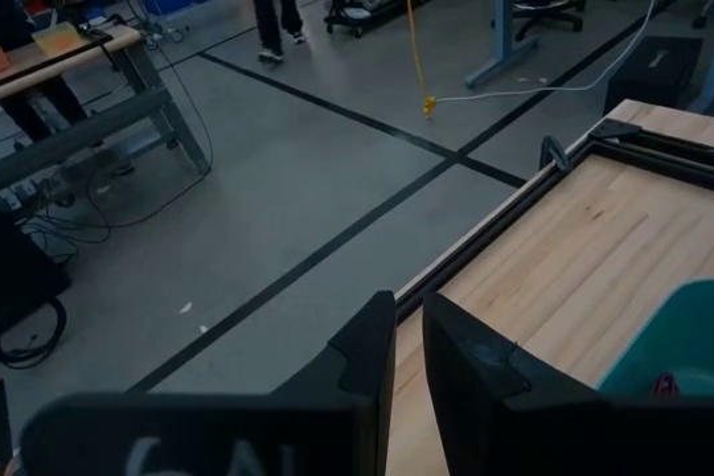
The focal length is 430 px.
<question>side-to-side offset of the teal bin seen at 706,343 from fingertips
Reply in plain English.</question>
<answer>Centering the tool tip on the teal bin seen at 706,343 calls for a sideways translation of 11.7 inches to the right.</answer>
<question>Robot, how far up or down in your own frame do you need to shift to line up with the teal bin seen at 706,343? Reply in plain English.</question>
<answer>In the end effector frame, the vertical misalignment between the approach axis and the teal bin seen at 706,343 is 6.6 inches down.</answer>
